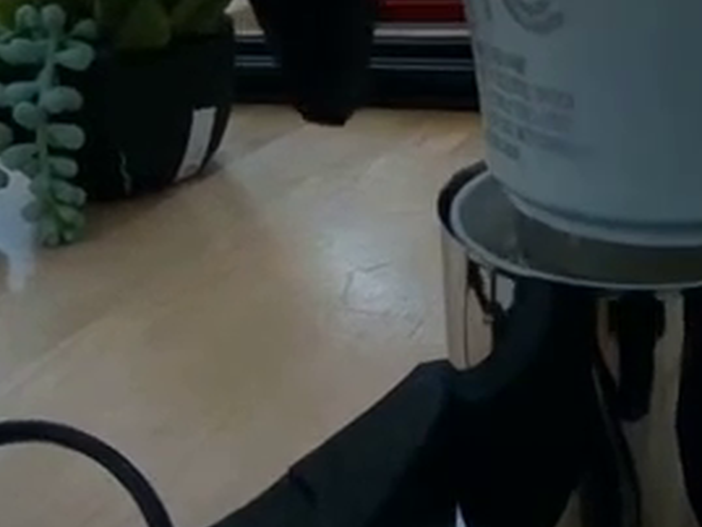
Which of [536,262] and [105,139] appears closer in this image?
[536,262]

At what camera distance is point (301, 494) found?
0.073 metres

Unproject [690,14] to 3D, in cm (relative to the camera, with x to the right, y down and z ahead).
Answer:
(2.4, -1.8, 5.7)

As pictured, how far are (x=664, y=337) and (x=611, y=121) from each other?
20 millimetres

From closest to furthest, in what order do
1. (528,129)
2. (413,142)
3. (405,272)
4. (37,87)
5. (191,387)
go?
1. (528,129)
2. (191,387)
3. (405,272)
4. (37,87)
5. (413,142)

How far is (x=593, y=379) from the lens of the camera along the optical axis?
0.075 metres

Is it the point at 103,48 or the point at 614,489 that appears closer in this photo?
the point at 614,489

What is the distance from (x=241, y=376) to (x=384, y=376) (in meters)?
0.036

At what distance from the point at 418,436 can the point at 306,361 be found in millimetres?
135

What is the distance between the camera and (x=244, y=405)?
0.203 metres

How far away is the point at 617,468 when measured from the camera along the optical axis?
0.258 feet

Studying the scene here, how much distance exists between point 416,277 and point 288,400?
6.5cm

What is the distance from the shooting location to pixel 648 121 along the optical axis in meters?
0.064

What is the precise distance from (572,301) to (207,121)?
285mm

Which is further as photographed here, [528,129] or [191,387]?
[191,387]

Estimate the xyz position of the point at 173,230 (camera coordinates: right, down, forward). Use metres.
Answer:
(-0.059, -0.011, 0.309)

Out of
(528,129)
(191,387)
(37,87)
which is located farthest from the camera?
(37,87)

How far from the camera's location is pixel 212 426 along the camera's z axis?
19.8 centimetres

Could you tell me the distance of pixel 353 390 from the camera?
20.2 centimetres

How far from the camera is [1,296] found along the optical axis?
0.918 ft

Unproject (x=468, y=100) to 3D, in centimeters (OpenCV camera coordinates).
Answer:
(5.6, -7.7, 39.7)

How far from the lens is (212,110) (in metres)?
0.342

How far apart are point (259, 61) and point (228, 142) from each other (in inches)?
2.98
